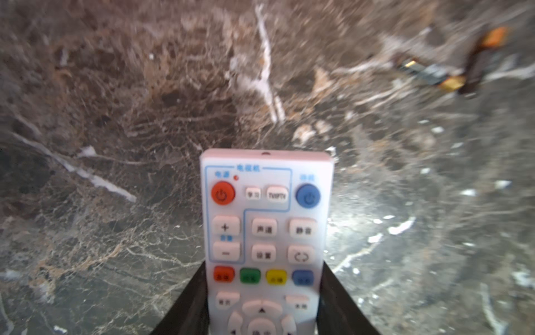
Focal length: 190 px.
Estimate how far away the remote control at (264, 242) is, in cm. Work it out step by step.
Real span ≈ 4.6 cm
Endpoints: (204, 242), (325, 242)
Span in the image = 325 − 204 = 121 px
Depth = focal length × real span ÷ span in the image = 190 × 4.6 ÷ 121 = 7.2 cm
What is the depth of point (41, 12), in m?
0.114
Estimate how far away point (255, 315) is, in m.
0.078
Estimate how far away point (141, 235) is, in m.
0.133
